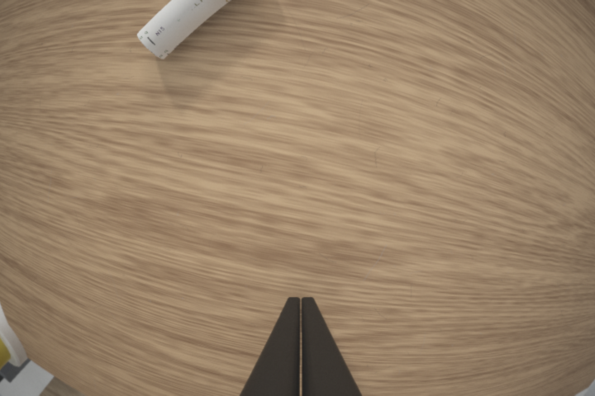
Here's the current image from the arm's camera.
Question for the scene: gripper goes 2.5 centimetres ahead in its facing direction — is pixel (474, 52) still beyond it? True or false? -> False.
How far are the tips of the gripper jaws from pixel (246, 209)? Round it. Say it as you would aloud. -> Six centimetres.
Find: distance between gripper tips and pixel (492, 16). Round it. Say it as you would aloud. -> Twenty-two centimetres.
Side of pixel (474, 52) with respect to the end effector: left or right? -> Right.
Should the arm shift up or down, in the image from its camera, to be aimed at pixel (474, 52)? -> Up.
